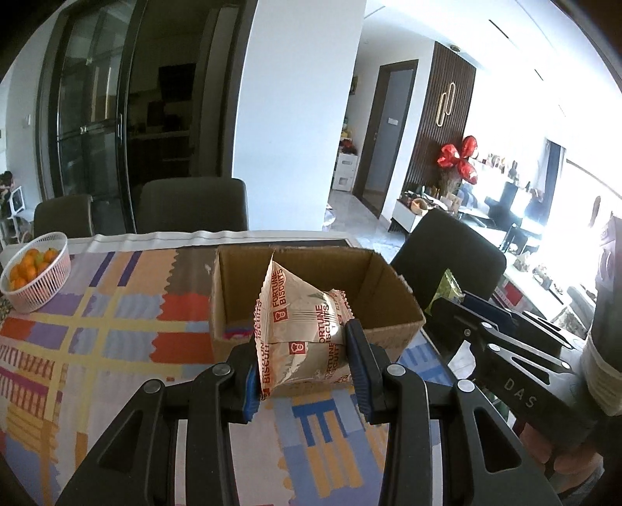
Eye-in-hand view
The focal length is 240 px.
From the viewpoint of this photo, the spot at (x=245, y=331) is 0.362m away.
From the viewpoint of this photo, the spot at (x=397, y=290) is 0.304m away.
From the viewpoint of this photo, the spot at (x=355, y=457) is 0.228m away.
